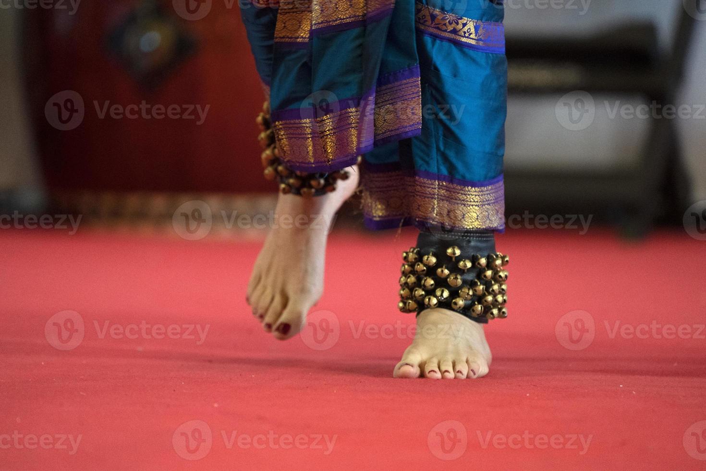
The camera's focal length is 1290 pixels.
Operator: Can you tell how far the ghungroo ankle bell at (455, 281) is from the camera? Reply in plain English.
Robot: The ghungroo ankle bell at (455, 281) appears at a camera distance of 1.377 m.
